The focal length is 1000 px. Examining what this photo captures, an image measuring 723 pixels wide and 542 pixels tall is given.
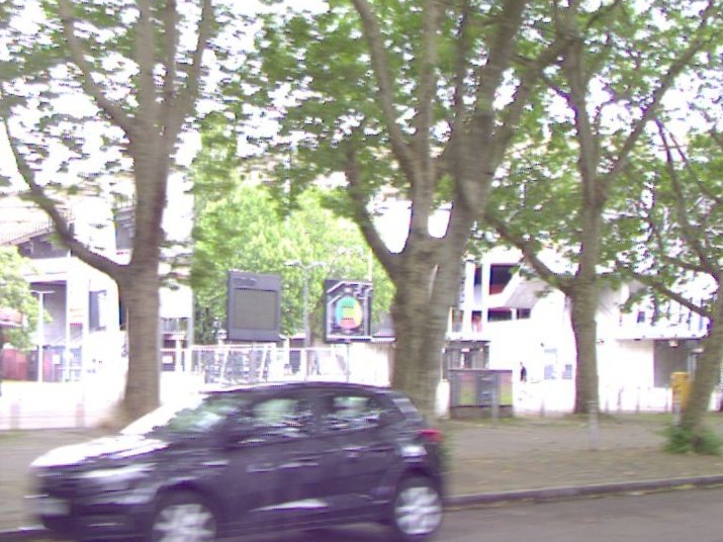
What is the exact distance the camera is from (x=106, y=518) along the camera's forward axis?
7.52 meters

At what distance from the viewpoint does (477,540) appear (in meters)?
9.09

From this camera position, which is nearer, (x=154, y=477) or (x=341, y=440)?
(x=154, y=477)

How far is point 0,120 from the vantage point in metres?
22.4

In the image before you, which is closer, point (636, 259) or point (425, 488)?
point (425, 488)

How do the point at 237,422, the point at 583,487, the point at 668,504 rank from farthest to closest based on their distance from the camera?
the point at 583,487
the point at 668,504
the point at 237,422

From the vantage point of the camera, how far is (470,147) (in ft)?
50.5

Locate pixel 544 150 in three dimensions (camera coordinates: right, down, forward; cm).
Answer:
(684, -445, 4176)

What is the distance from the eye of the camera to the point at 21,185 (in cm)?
2031

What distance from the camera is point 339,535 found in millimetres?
9292

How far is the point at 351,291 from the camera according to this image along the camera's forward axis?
47.0 meters

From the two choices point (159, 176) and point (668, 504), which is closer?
point (668, 504)

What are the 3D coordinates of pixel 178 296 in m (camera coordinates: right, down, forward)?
(-6.32, 0.84, 34.11)

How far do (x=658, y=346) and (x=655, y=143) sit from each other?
97.4ft

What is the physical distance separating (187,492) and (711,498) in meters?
7.61

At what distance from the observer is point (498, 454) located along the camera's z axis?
653 inches

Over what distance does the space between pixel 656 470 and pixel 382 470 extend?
788 cm

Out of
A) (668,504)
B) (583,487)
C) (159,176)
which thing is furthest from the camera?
(159,176)

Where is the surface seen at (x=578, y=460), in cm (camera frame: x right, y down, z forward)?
(327, 285, 1633)

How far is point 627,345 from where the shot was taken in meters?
70.1

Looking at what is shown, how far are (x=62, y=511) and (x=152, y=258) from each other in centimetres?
1281

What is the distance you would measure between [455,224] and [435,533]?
21.8 feet

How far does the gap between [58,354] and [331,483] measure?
68416mm
